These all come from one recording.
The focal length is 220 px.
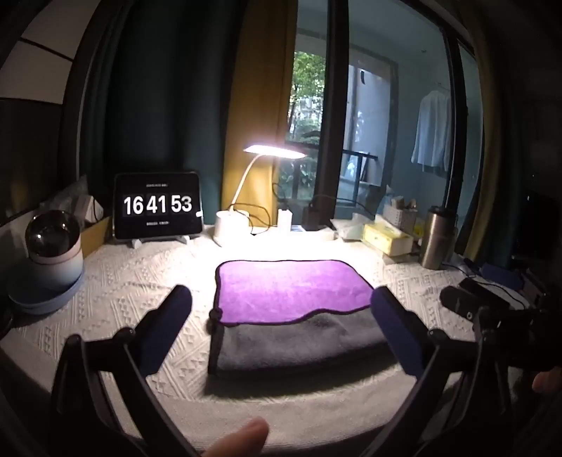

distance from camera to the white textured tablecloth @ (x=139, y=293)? Around 30.0cm
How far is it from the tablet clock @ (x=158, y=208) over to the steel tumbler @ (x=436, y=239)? Around 73.2cm
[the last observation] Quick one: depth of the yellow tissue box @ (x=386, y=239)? Around 50.6cm
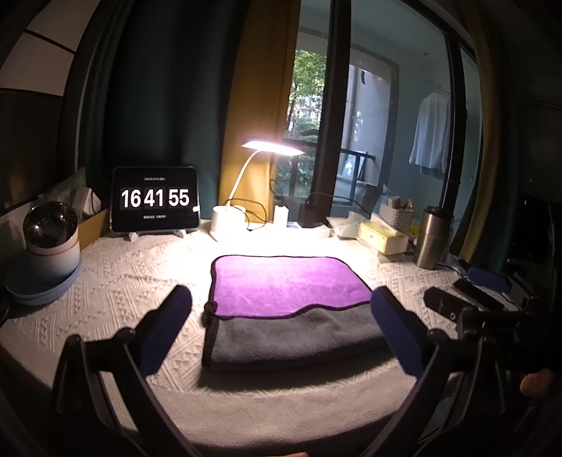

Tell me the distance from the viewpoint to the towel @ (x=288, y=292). Around 36.4cm
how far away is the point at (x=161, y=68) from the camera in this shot Around 41.1cm
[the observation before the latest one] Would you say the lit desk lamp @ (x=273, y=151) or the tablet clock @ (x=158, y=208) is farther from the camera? The tablet clock
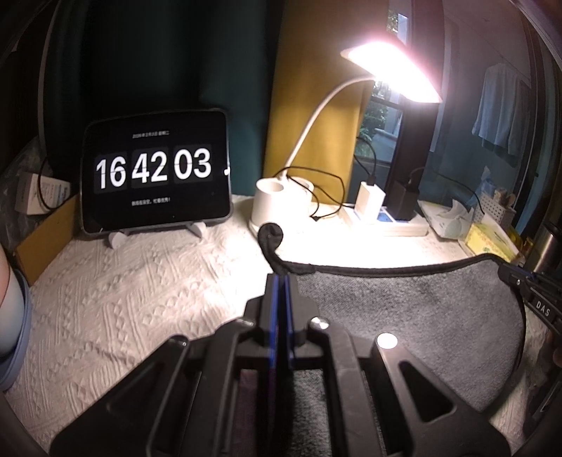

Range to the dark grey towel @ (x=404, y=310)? Around 13.0cm
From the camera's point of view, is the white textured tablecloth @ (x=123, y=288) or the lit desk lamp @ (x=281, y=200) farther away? The lit desk lamp
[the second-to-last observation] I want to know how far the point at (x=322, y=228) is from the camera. Around 65.7cm
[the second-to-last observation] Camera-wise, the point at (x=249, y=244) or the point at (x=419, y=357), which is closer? The point at (x=419, y=357)
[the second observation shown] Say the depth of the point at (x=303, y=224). Around 64.1cm
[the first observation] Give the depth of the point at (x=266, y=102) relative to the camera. Around 51.1cm
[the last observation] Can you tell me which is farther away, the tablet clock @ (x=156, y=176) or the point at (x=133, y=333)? The tablet clock @ (x=156, y=176)
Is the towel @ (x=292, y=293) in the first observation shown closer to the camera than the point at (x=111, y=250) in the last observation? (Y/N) N
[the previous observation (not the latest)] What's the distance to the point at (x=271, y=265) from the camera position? Around 44.9cm
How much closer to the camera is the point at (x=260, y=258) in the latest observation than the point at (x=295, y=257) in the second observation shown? 22.6cm
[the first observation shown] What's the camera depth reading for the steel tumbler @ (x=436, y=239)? Around 45.4cm
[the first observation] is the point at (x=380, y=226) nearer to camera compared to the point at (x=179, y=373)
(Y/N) N
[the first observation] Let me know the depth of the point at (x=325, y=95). Around 69.5cm
